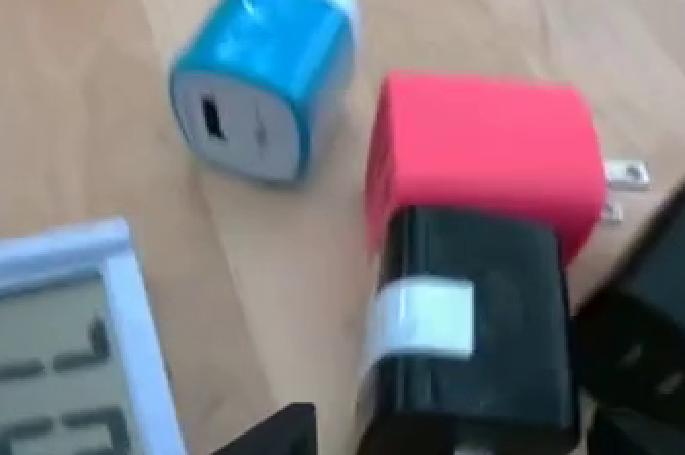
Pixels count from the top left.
<question>In a mirror-image copy of the picture, is the white cap at pixel <257, 99> farther right than the pink-red charger block at pixel <482, 158>?</question>
<answer>yes</answer>
<question>If you tore the picture into two strips with a vertical tear separating the white cap at pixel <257, 99> from the pink-red charger block at pixel <482, 158>, which strip would the white cap at pixel <257, 99> be on, the right or left strip?</question>
<answer>left</answer>
